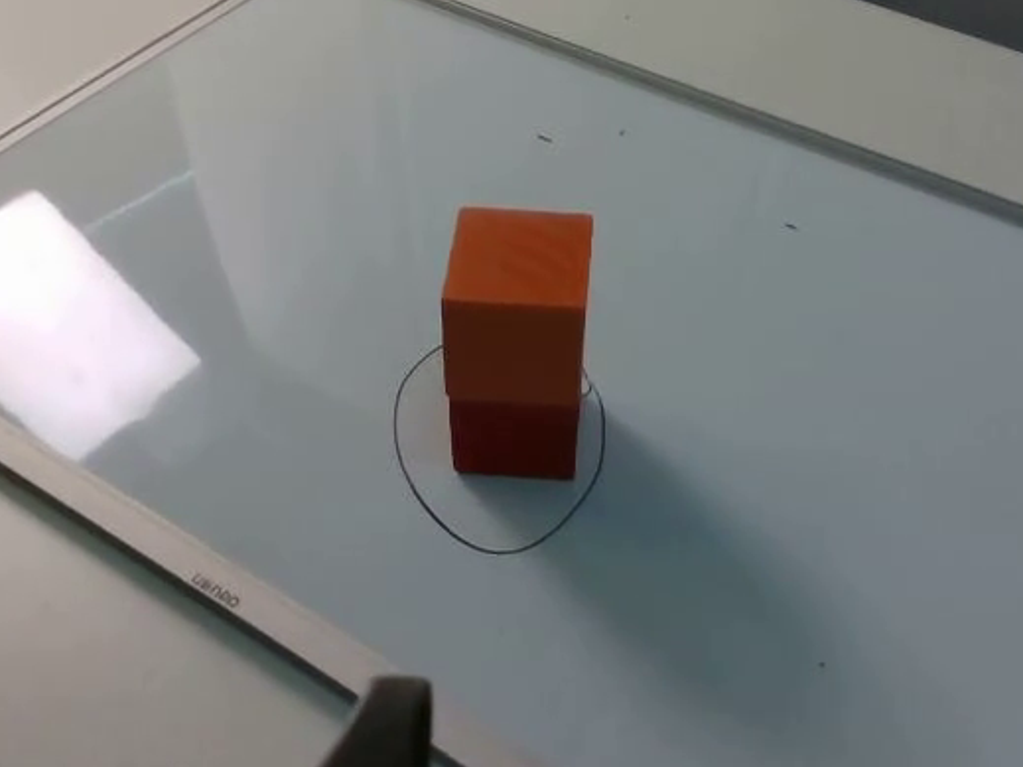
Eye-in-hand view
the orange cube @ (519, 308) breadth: 0.048 meters
